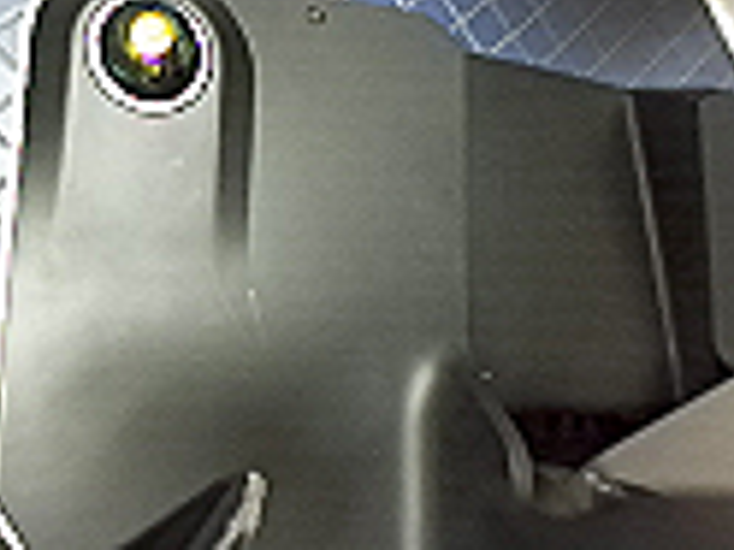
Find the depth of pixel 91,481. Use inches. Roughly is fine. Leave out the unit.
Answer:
8
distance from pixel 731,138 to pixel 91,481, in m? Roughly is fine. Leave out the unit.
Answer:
0.46
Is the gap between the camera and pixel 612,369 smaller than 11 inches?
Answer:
No
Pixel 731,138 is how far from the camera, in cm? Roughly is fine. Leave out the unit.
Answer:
40
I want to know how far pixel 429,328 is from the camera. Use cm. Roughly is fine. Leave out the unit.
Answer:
28
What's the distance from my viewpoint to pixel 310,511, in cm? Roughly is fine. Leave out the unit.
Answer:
24
